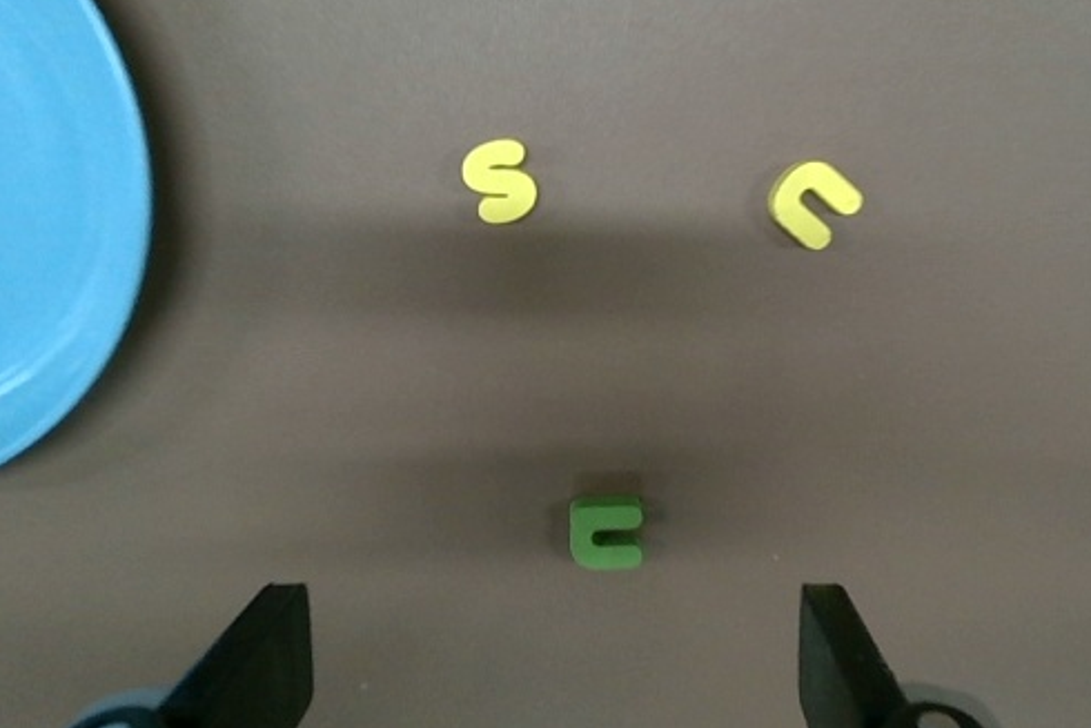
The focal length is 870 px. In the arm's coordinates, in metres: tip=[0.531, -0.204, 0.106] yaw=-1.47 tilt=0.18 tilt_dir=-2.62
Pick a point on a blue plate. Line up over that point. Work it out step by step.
Blue plate: at (16, 130)
Where the gripper would land: (551, 380)
Gap right in the image ≈ -0.150 m
Gap up in the image ≈ 0.086 m
Image right, in the arm's axes = (cos(yaw), sin(yaw)) = (cos(-1.47), sin(-1.47)) = (0.101, -0.995)
Image up, in the arm's axes = (-sin(yaw), cos(yaw)) = (0.995, 0.101)
Move = gap right × image right + gap up × image up = -0.150 × (0.101, -0.995) + 0.086 × (0.995, 0.101) = (0.070, 0.158) m
New position = tip + move = (0.531, -0.204) + (0.070, 0.158) = (0.601, -0.046) m
Length of the move = √(0.070² + 0.158²) = 0.173 m
Lined up before moving (within 0.02 m)? 0.173 ≥ 0.02, so no
